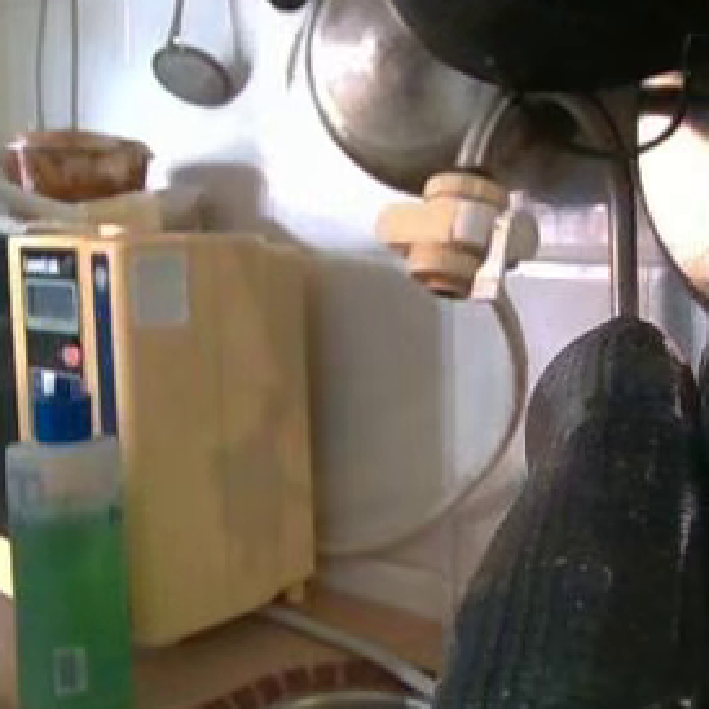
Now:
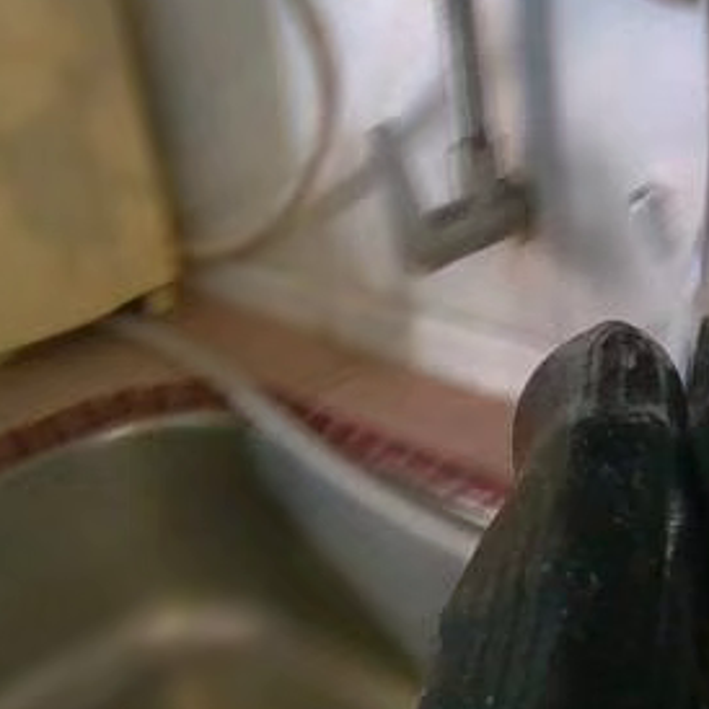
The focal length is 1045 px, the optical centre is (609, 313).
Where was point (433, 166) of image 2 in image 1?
hidden
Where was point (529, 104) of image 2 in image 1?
hidden
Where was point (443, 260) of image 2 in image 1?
hidden
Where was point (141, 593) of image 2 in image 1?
out of view
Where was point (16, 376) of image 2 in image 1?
[198, 655]
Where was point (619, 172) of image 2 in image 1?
out of view
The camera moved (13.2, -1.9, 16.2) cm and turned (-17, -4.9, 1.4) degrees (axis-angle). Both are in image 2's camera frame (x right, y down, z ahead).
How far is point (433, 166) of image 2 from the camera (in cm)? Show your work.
Match in image 1: hidden, so can't triangulate
Depth ≈ 54.1 cm
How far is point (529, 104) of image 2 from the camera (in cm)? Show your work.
Match in image 1: hidden, so can't triangulate
Depth ≈ 48.9 cm
